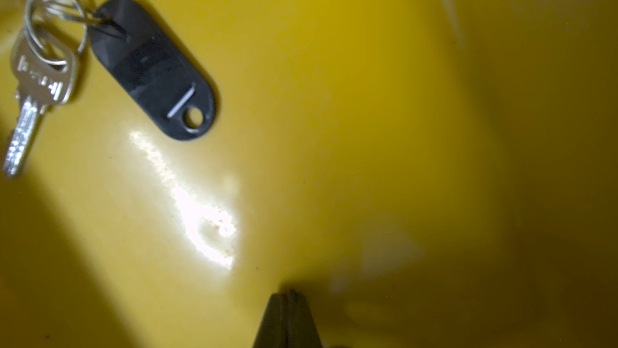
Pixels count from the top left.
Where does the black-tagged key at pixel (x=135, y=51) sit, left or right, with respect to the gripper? left
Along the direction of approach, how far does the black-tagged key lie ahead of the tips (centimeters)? 2.6cm
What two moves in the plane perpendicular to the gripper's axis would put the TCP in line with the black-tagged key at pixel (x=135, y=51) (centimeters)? left by 5.0cm, up by 8.0cm
